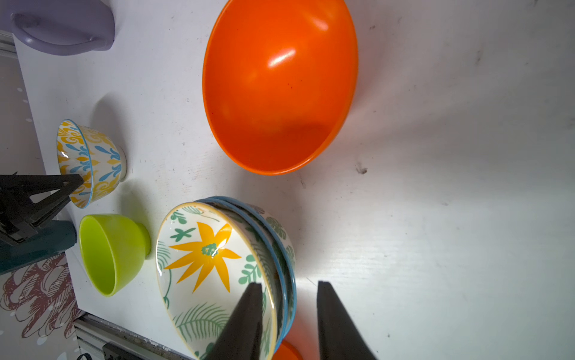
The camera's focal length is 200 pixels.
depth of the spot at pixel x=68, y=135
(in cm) 30.6
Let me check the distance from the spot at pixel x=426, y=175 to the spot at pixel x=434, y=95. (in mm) 49
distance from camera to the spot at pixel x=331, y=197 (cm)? 17.4
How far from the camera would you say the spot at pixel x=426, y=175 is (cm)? 14.1
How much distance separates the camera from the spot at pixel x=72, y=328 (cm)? 56.6
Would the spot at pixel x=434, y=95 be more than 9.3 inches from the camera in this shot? Nope
